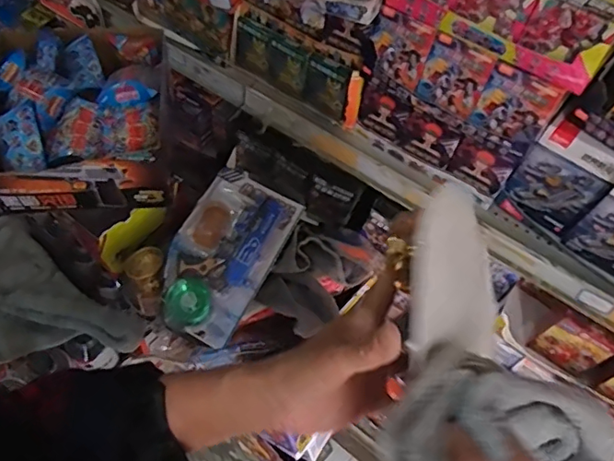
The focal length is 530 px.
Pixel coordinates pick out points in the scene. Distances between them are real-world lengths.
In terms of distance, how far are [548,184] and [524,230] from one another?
0.231ft

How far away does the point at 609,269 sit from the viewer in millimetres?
704

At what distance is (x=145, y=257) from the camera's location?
718 millimetres

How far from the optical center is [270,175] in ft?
2.965

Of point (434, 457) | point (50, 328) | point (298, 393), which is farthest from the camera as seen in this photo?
point (50, 328)

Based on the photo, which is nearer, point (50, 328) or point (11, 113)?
point (11, 113)

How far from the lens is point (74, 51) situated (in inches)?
27.82

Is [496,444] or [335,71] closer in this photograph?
[496,444]

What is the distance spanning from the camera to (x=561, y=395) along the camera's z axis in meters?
0.309

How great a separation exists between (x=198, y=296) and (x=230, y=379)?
33.8 centimetres

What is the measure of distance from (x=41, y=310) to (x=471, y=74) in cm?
64.0

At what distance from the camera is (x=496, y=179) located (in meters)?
0.698

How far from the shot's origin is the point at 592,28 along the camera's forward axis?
0.512 m

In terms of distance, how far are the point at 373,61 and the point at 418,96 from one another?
0.238 feet

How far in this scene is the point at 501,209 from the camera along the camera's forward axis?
739 mm

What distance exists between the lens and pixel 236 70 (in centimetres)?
85.4

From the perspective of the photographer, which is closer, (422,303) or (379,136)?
(422,303)

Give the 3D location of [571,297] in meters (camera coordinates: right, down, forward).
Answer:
(0.324, 0.082, 0.711)

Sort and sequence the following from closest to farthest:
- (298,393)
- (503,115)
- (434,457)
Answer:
(434,457)
(298,393)
(503,115)

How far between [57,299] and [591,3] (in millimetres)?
723

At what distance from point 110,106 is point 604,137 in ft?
1.869

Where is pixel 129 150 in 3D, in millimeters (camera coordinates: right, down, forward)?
(-222, -99, 641)

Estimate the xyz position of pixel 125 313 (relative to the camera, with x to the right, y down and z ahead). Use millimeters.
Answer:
(-263, 120, 749)
